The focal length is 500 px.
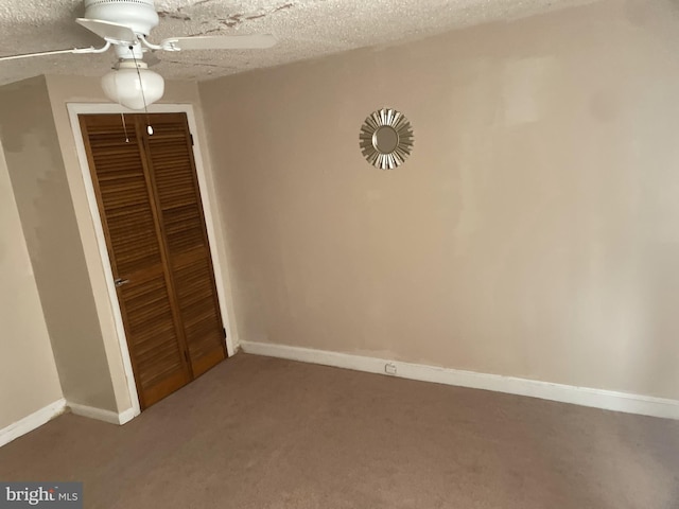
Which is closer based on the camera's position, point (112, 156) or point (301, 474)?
point (301, 474)

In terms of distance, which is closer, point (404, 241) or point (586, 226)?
point (586, 226)

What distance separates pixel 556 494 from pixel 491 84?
216cm

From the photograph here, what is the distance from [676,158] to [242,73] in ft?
9.08

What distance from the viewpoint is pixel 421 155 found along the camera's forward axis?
3.14 m

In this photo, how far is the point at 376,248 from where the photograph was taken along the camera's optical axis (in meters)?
3.45

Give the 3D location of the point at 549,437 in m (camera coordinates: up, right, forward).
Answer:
(-1.01, 1.15, 2.76)

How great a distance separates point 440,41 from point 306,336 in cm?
230

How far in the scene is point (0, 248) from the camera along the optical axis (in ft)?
10.4

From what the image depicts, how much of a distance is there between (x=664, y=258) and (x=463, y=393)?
56.0 inches

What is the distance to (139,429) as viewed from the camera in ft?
10.6

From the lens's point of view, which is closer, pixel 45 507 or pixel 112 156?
pixel 45 507

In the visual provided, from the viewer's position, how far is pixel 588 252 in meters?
2.82

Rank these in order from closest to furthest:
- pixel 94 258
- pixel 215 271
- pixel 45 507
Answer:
pixel 45 507
pixel 94 258
pixel 215 271

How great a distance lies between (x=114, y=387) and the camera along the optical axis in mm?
3250

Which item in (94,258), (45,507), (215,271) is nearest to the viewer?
(45,507)

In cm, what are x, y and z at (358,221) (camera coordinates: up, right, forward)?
(23, 13, 346)

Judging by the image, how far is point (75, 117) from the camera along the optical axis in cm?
298

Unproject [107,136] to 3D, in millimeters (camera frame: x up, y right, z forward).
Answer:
(747, -1464, 3164)

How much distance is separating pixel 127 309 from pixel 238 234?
105 centimetres

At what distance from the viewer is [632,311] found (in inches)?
110

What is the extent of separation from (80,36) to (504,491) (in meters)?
2.79

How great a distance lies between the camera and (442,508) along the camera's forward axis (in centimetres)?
234
